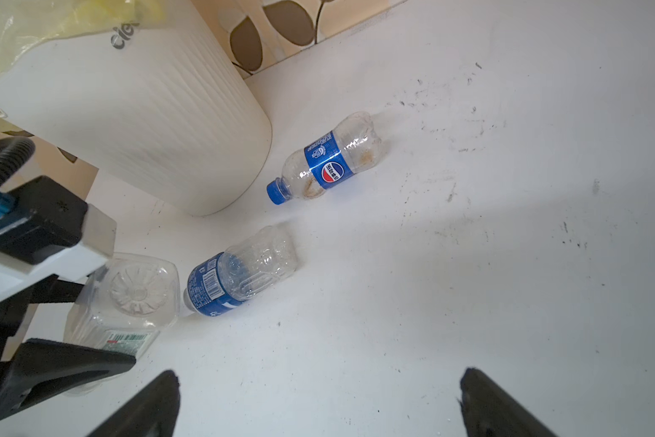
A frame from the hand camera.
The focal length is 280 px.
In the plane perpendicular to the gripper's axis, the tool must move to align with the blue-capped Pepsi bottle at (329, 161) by 14 millimeters right and 1 millimeter up.
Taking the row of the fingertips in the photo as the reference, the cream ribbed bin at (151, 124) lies above it.
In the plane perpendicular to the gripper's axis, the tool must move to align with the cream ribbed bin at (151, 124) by 187 millimeters left and 39 millimeters up.
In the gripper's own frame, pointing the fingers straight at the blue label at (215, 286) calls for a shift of 115 millimeters left and 114 millimeters down.
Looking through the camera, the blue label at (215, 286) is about 318 millimeters away.
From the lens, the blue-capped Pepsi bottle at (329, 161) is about 331 millimeters away.
